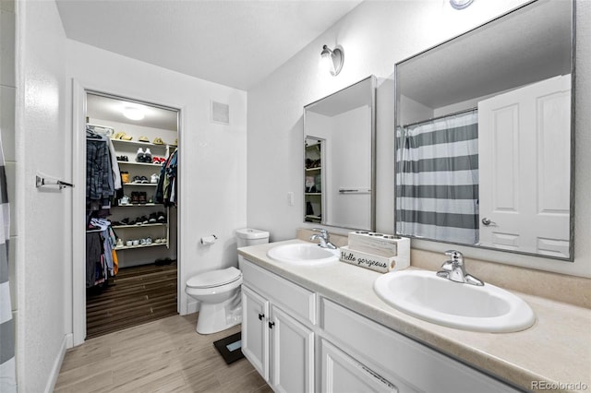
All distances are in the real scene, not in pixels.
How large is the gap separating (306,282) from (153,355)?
1.53 m

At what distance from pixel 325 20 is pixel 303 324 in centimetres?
193

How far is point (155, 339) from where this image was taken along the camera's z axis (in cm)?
198

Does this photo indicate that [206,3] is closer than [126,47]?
Yes

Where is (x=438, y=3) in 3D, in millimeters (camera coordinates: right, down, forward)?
(702, -952, 1184)

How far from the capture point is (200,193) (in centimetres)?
248

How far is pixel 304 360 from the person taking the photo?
3.68ft

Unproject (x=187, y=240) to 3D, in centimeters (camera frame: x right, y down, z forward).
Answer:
(-107, 44, 239)

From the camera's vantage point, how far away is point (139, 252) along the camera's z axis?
4.06m

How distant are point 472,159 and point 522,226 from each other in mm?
327

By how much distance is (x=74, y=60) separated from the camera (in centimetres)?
192

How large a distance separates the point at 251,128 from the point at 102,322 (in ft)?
7.79

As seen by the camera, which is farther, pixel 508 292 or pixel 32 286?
pixel 32 286

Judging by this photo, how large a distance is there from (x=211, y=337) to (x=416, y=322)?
1.87 m

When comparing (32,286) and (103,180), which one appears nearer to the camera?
(32,286)

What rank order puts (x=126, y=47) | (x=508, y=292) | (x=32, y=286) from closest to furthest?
(x=508, y=292), (x=32, y=286), (x=126, y=47)

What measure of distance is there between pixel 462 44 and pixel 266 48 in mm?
1454

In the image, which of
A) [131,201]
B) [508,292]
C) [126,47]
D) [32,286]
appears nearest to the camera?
[508,292]

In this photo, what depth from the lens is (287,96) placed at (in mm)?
2201

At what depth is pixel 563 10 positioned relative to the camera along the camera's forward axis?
2.85 feet

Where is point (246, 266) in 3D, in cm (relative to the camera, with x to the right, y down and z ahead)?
(-33, 46, 159)

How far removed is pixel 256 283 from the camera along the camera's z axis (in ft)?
4.84

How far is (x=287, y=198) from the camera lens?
87.0 inches
